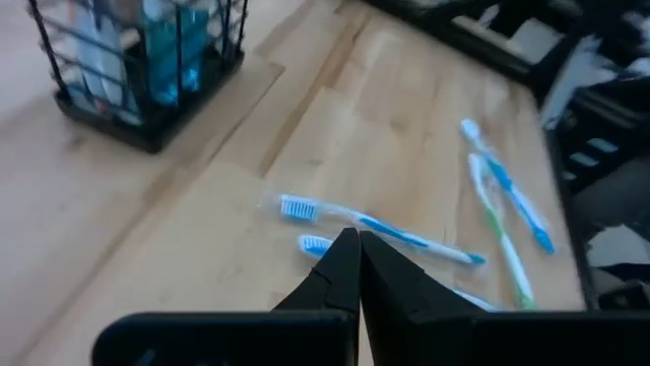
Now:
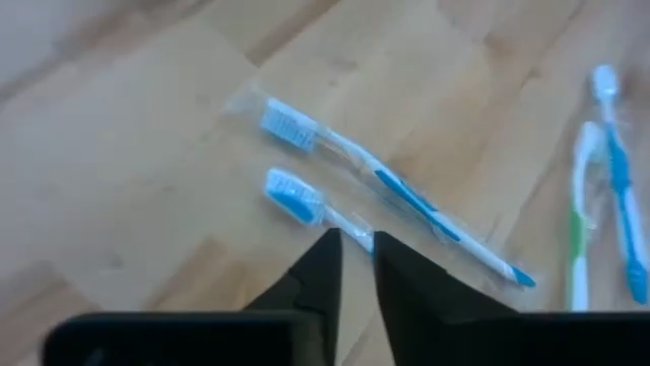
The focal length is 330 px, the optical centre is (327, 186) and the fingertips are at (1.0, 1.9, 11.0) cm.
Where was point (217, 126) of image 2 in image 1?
[253, 222]
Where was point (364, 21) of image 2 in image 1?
[316, 133]
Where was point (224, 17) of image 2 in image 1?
[235, 154]
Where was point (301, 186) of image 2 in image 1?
[321, 240]
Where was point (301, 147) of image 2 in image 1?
[310, 219]
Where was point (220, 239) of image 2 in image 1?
[282, 289]
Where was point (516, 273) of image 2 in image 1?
[471, 258]
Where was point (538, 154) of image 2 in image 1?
[450, 181]
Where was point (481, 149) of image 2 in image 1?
[415, 188]
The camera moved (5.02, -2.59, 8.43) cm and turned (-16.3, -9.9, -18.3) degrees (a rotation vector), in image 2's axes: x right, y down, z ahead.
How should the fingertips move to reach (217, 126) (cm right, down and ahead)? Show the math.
Same point in image 1: (253, 222)
Lens distortion: small
Corrected for the turn = (253, 222) rotated by (16.3, 9.9, 18.3) degrees = (317, 113)
Shift in x = 317 - 217 = 100 px
Pixels from centre = 317 - 327 = -10 px
Depth = (focal length · move right - pixels from centre · move ahead) / shift = (330 · 5.02 - (-10) · 8.43) / 100 = (1656.6 - (-84.3)) / 100 = 1740.9 / 100 = 17.4 cm
Right of the camera = (x - centre x) · depth / focal length = (217 - 327) · 17.4 / 330 = -5.8 cm
Down from the camera = (y - centre y) · depth / focal length = (126 - 186) · 17.4 / 330 = -3.2 cm
From the fingertips = (right, down, depth) - fingertips = (-5.8, -3.2, 17.4) - (1.0, 1.9, 11.0) = (-6.8, -5.1, 6.4) cm
If I closed now, would that point be between the fingertips? no
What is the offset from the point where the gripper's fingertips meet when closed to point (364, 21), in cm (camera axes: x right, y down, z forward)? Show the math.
Same point in image 1: (316, 133)
Lens distortion: small
Corrected for the turn = (316, 133) rotated by (16.3, 9.9, 18.3) degrees = (410, 38)
Shift in x = 410 - 364 = 46 px
Pixels from centre = 410 - 327 = 83 px
Depth = (focal length · move right - pixels from centre · move ahead) / shift = (330 · 5.02 - 83 · 8.43) / 46 = (1656.6 - 699.69) / 46 = 956.91 / 46 = 20.8 cm
Right of the camera = (x - centre x) · depth / focal length = (364 - 327) · 20.8 / 330 = 2.3 cm
Down from the camera = (y - centre y) · depth / focal length = (21 - 186) · 20.8 / 330 = -10.4 cm
From the fingertips = (right, down, depth) - fingertips = (2.3, -10.4, 20.8) - (1.0, 1.9, 11.0) = (1.3, -12.3, 9.8) cm
If I closed now, would that point be between the fingertips? no
